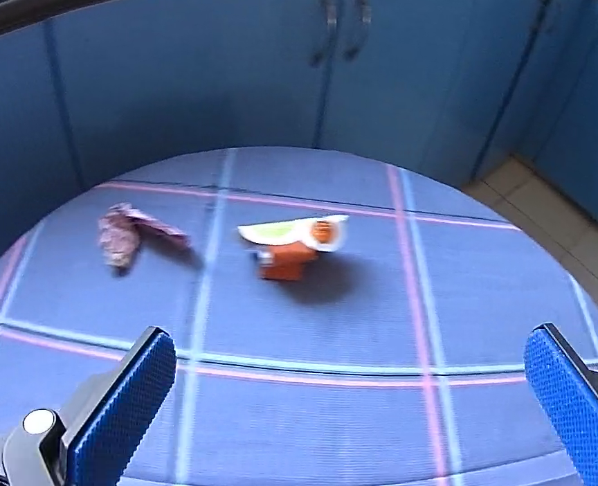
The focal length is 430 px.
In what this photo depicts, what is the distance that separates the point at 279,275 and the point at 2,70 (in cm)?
32.4

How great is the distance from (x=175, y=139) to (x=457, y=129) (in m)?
0.767

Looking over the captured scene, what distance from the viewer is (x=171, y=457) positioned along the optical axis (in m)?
0.232

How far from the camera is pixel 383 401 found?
272 mm

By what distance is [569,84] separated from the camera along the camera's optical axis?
1.186 m

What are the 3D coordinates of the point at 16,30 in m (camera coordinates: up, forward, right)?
(0.185, 0.291, -0.266)

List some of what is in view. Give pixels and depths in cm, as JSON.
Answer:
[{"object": "crumpled wrapper", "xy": [121, 235], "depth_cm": 31.7}, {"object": "orange carton", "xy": [291, 248], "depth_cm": 30.2}, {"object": "round counter", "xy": [281, 463], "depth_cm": 23.9}]

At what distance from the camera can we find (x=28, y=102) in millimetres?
349

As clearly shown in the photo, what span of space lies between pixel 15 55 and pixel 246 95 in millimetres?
304

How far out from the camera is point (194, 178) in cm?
38.6

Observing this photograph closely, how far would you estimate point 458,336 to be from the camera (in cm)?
30.8

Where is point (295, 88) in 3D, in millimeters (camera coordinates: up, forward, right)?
(217, 579, -7)

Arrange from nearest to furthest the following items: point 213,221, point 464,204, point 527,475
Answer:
1. point 527,475
2. point 213,221
3. point 464,204

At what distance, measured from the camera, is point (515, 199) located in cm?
137.0

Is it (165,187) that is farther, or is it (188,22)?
(188,22)

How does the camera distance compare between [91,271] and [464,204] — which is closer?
[91,271]

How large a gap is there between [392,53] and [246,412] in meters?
0.611

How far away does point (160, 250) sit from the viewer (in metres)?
0.332
